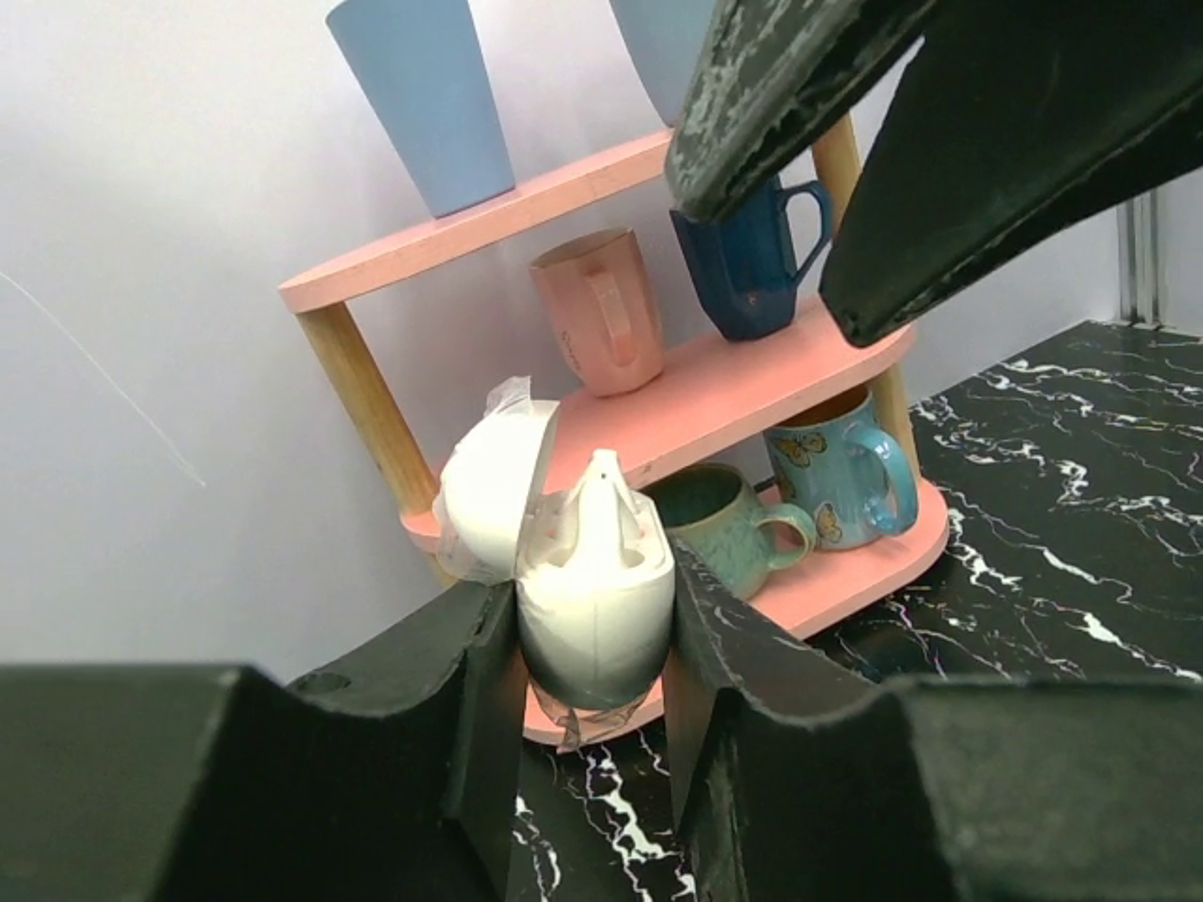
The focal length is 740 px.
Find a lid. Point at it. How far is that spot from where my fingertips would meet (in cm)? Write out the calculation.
Where the fingertips would meet: at (594, 553), depth ≈ 14.9 cm
Lid: at (495, 474), depth ≈ 10.5 cm
Ahead = object depth - fingertip depth = 10.5 - 14.9 = -4.4 cm
Right of the fingertips ≈ -1.4 cm
Down from the fingertips ≈ -1.7 cm
Distance = √(ahead² + right² + down²) = √((-4.4)² + (-1.4)² + (-1.7)²) = 4.9 cm
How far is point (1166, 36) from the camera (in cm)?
7.7
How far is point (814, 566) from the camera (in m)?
0.565
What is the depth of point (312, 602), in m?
0.658
